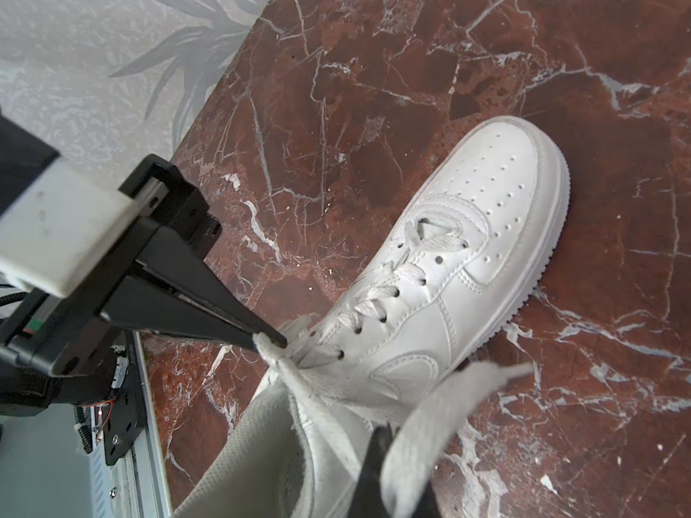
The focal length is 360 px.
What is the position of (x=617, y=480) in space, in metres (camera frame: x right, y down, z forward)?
(0.130, 0.099, 0.160)

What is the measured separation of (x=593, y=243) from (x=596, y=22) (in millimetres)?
149

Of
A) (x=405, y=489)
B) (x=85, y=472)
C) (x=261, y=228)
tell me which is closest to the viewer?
(x=405, y=489)

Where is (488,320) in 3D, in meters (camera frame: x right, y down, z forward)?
(0.079, 0.031, 0.189)

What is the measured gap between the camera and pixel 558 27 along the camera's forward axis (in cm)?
23.5

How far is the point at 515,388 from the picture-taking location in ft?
0.653

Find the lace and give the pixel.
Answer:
(416, 446)

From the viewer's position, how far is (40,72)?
1.851 feet

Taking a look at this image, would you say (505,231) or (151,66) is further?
(151,66)

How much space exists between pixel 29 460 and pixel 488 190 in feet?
2.589

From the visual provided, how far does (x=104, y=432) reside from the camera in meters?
0.486

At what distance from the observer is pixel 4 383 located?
1.307 feet

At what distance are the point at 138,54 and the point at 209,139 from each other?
0.612 feet

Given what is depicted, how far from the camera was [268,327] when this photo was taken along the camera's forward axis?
19.1cm

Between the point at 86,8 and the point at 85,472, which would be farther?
the point at 86,8

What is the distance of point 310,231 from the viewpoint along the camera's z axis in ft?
1.164

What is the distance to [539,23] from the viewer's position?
0.806 ft

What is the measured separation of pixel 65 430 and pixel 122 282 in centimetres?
55.3
